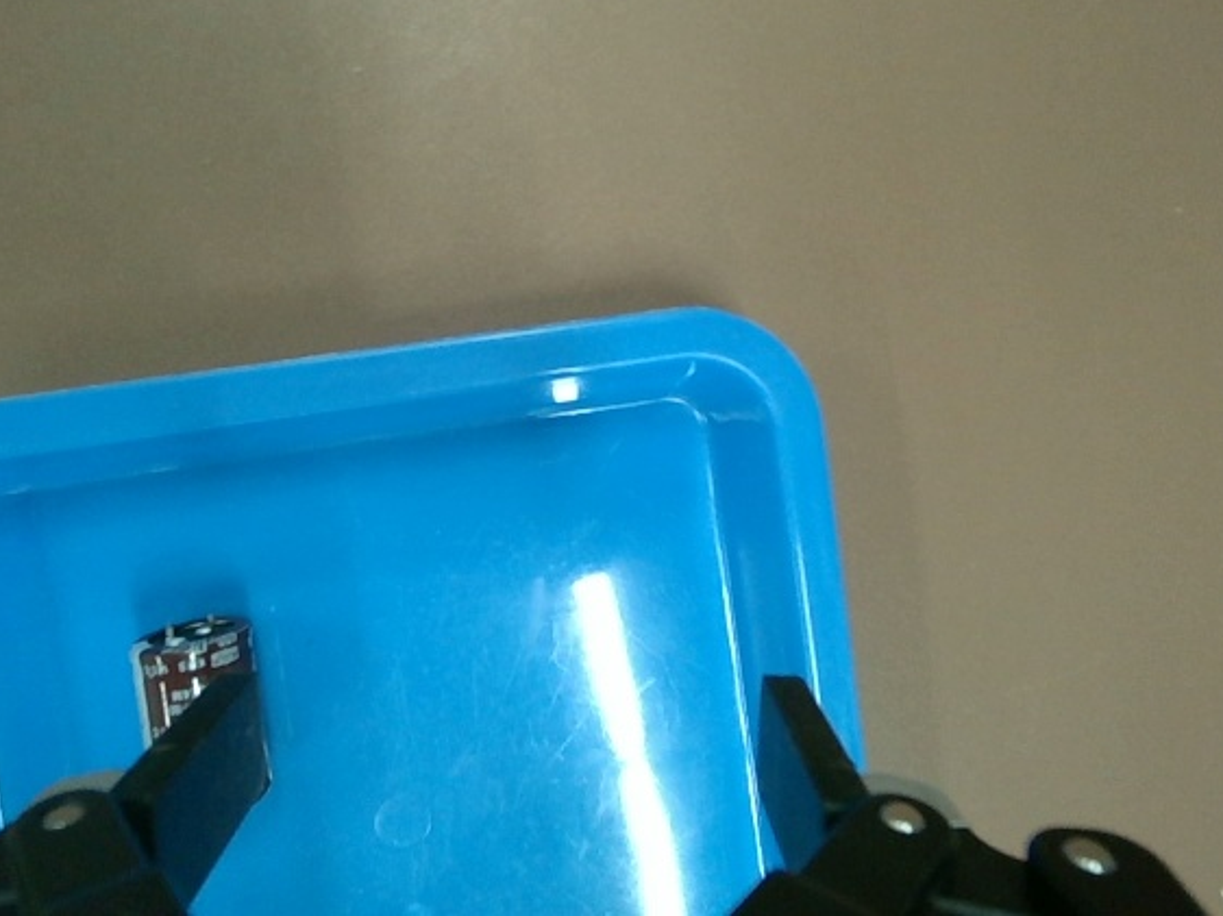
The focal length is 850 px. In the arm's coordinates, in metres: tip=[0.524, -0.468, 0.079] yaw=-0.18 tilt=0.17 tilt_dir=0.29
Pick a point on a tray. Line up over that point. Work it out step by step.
Tray: at (521, 558)
Spot straight below the gripper: (485, 613)
Offset right in the picture ~ 0.011 m
Offset up in the picture ~ 0.015 m
Picture right, in the arm's axes = (cos(yaw), sin(yaw)) = (cos(-0.18), sin(-0.18)) = (0.984, -0.179)
Picture up, in the arm's axes = (-sin(yaw), cos(yaw)) = (0.179, 0.984)
Move = offset right * picture right + offset up * picture up = 0.011 * (0.984, -0.179) + 0.015 * (0.179, 0.984) = (0.014, 0.013) m
Target = tip + move = (0.524, -0.468) + (0.014, 0.013) = (0.538, -0.455) m
Length of the move = sqrt(0.014**2 + 0.013**2) = 0.019 m
Lined up before moving (within 0.02 m)? 0.019 < 0.02, so yes
